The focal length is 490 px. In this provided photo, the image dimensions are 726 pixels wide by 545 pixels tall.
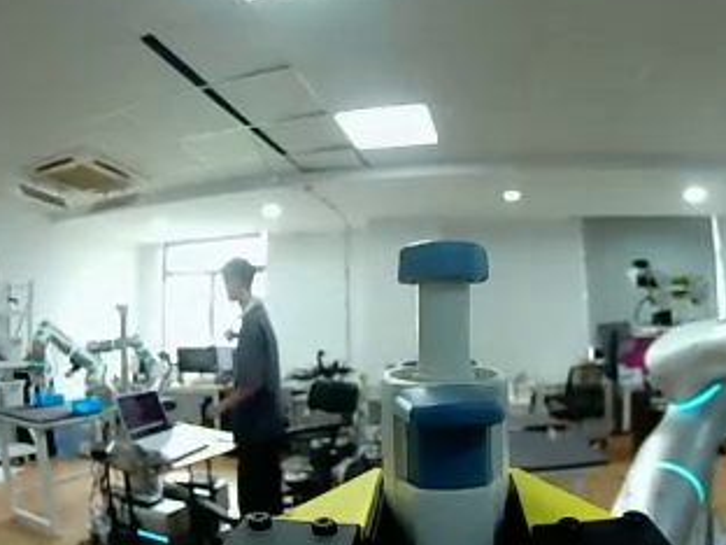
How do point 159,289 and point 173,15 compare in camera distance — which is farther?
point 159,289

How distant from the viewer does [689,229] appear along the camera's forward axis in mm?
4807

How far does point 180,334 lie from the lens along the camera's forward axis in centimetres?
602.4

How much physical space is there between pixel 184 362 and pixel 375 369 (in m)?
2.459

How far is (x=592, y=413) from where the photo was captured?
4.214 m

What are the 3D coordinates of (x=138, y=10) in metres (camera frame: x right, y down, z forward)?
(-1.057, -1.164, 1.842)

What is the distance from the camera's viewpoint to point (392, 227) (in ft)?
18.146

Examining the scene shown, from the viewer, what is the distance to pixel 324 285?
18.434ft

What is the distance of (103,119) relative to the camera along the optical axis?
9.365ft

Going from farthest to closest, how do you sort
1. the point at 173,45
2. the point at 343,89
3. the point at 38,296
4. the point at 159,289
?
the point at 159,289
the point at 38,296
the point at 343,89
the point at 173,45

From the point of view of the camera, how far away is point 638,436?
403.1 centimetres

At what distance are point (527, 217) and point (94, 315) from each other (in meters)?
5.131

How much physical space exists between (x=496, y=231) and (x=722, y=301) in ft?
9.269

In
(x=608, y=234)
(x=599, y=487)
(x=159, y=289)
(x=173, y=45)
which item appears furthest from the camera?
(x=159, y=289)

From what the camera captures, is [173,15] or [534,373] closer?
[173,15]

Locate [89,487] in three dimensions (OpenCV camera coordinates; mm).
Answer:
(-2335, 1706, 3363)

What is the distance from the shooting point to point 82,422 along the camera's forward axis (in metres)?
2.675

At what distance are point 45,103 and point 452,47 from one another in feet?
8.056

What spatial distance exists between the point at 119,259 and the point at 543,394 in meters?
5.229

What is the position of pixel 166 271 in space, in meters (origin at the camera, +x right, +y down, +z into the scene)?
(-2.595, -0.031, 6.148)

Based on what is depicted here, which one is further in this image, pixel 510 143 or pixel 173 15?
pixel 510 143

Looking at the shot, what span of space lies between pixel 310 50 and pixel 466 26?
0.784 metres

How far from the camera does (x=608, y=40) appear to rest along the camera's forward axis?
2.074m
